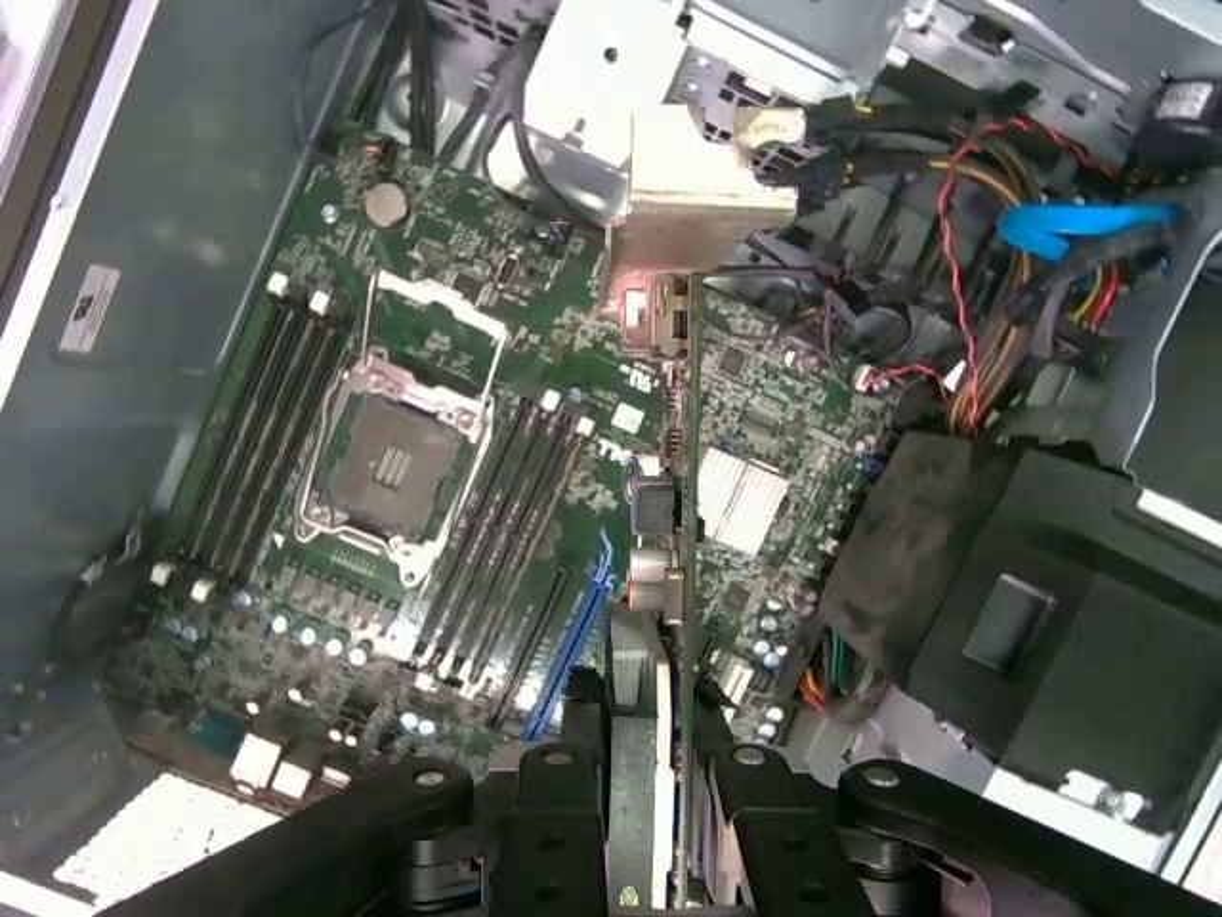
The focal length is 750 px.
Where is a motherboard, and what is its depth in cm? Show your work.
Position in the image: (396, 543)
Edges: (205, 425), (785, 656)
Size in pixels = sqrt((785 - 205)**2 + (656 - 425)**2) = 624 px
Real size ~ 30.8 cm
Depth = focal length * real size / size in pixels = 750 * 30.8 / 624 = 37.0 cm
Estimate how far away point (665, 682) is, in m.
0.14
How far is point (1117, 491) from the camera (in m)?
0.24
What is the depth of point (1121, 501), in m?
0.24
